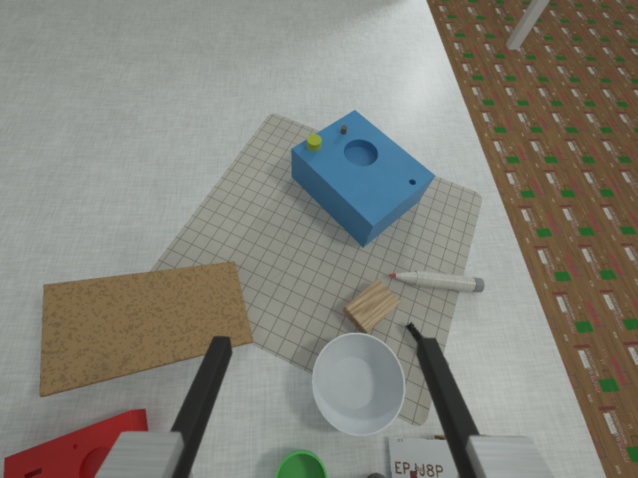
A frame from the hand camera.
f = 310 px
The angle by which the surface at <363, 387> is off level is 0 degrees.
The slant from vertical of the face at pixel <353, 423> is 29 degrees.
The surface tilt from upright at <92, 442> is 90 degrees.
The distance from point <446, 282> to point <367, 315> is 4.5 inches.
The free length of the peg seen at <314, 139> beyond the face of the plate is 0.5 inches.
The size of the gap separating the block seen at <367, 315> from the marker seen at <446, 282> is 0.8 inches.
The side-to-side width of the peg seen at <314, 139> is 0.8 inches.
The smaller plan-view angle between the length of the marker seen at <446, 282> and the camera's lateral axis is 6 degrees.
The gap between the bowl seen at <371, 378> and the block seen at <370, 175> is 4.8 inches.
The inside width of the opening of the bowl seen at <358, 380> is 3.6 inches.
